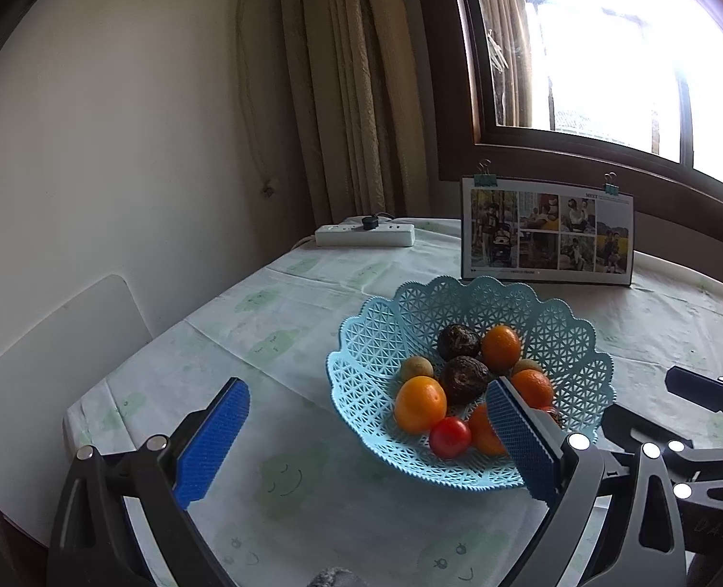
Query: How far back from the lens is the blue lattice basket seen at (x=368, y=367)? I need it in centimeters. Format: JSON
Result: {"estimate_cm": 23.5}
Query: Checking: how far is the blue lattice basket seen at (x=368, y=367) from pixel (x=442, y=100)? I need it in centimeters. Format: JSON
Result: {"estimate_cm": 80.5}
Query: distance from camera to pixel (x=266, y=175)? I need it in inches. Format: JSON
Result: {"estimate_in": 30.5}
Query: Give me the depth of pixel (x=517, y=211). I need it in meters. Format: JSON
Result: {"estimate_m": 0.353}
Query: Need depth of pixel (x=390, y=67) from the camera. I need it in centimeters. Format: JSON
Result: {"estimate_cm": 61.2}
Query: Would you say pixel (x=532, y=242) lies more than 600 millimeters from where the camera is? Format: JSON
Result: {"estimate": false}
